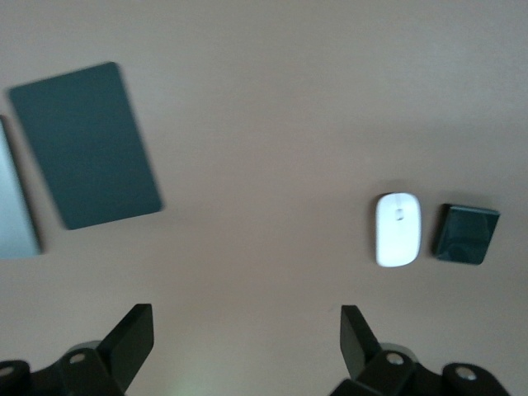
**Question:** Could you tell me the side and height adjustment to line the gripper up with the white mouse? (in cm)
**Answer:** 18.9 cm to the right and 1.6 cm up

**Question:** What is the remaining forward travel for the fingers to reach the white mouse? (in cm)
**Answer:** 27.1 cm

